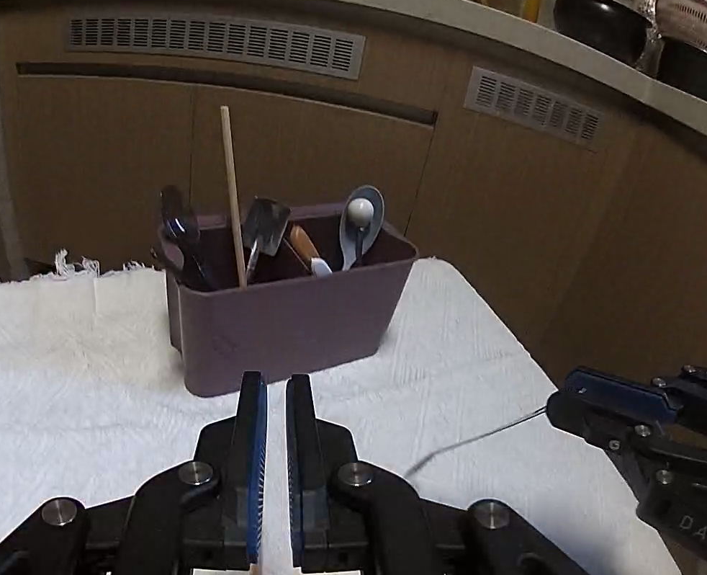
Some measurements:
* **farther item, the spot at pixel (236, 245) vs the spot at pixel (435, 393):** The spot at pixel (435, 393)
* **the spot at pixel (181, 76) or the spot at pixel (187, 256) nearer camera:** The spot at pixel (187, 256)
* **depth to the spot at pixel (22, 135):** 76 cm
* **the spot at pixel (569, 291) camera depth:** 95 cm
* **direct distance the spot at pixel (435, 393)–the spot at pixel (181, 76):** 70 cm
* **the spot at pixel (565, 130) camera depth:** 74 cm
